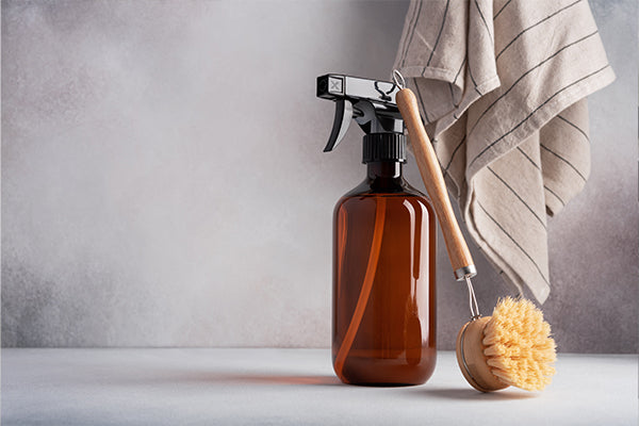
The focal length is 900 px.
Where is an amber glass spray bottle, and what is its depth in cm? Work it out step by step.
Location: (381, 249)
Edge pixels: (364, 79), (390, 383)
Size in the image = √((390 − 364)² + (383 − 79)²) = 305 px
Real size ≈ 21.5 cm
Distance from the camera = focal length × real size ÷ size in the image = 900 × 21.5 ÷ 305 = 63.4 cm
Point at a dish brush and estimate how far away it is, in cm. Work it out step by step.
Location: (511, 320)
Edge pixels: (393, 74), (530, 390)
Size in the image = √((530 − 393)² + (390 − 74)²) = 344 px
Real size ≈ 22.8 cm
Distance from the camera = focal length × real size ÷ size in the image = 900 × 22.8 ÷ 344 = 59.7 cm
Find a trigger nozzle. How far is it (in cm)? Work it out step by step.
Location: (340, 124)
Edge pixels: (330, 150), (347, 100)
Size in the image = √((347 − 330)² + (150 − 100)²) = 53 px
Real size ≈ 3.9 cm
Distance from the camera = focal length × real size ÷ size in the image = 900 × 3.9 ÷ 53 = 66.2 cm
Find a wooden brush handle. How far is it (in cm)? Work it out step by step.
Location: (436, 184)
Edge pixels: (404, 88), (465, 274)
Size in the image = √((465 − 404)² + (274 − 88)²) = 196 px
Real size ≈ 13.3 cm
Distance from the camera = focal length × real size ÷ size in the image = 900 × 13.3 ÷ 196 = 61.1 cm
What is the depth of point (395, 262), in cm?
63.1
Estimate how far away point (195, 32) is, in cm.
87.8
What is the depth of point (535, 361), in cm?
59.1
